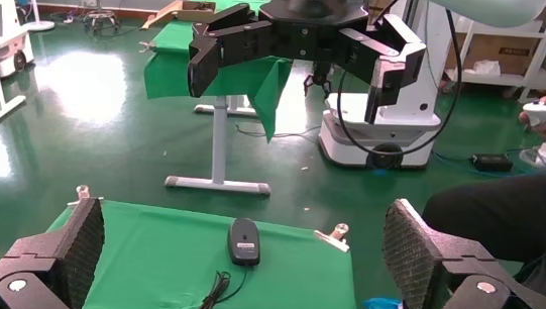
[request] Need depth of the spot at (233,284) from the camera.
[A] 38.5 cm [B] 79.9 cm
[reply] [B] 79.9 cm
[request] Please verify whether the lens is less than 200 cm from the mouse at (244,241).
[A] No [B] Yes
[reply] [B] Yes
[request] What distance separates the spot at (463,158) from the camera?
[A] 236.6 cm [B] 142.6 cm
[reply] [A] 236.6 cm
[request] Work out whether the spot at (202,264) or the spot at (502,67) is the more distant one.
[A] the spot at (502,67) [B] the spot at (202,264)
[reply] [A] the spot at (502,67)
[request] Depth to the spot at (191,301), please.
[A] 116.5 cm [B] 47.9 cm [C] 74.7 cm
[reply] [C] 74.7 cm
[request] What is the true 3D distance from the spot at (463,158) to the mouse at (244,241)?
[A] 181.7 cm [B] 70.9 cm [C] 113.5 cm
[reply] [A] 181.7 cm
